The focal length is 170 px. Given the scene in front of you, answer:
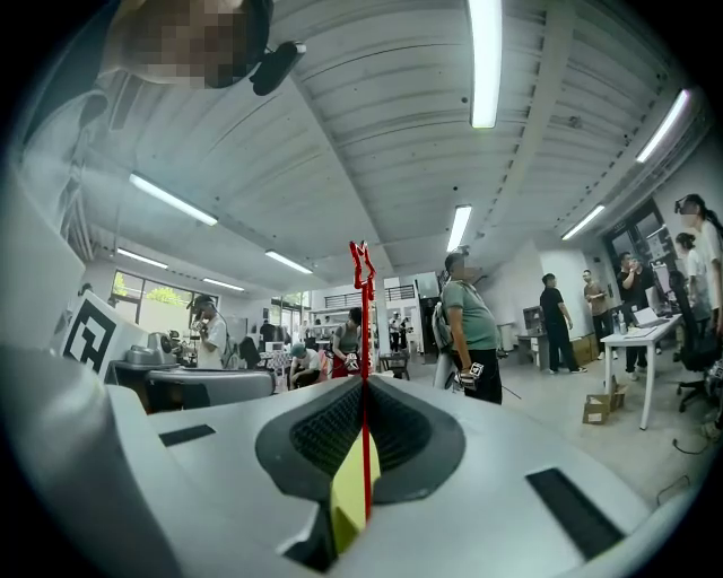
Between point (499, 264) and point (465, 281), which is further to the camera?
point (499, 264)

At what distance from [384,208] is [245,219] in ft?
7.460

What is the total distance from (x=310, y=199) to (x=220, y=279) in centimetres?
441.3

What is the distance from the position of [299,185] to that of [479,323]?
248.5 centimetres

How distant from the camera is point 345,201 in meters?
2.293

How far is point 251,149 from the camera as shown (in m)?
1.316

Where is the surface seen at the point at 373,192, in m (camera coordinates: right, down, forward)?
(0.140, -1.360, 2.167)

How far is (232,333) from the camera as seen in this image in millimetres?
5052

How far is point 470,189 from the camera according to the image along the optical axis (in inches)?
79.42

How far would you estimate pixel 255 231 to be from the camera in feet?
8.884

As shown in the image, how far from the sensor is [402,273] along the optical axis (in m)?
4.776

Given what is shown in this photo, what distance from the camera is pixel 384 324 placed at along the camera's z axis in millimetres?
4528

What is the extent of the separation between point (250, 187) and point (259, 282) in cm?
392.3

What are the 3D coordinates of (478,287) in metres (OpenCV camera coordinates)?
(4.283, -0.113, 5.631)

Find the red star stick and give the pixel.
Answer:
[364,339]

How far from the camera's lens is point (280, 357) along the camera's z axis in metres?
3.917

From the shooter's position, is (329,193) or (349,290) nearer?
(329,193)

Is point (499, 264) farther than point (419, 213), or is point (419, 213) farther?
point (499, 264)
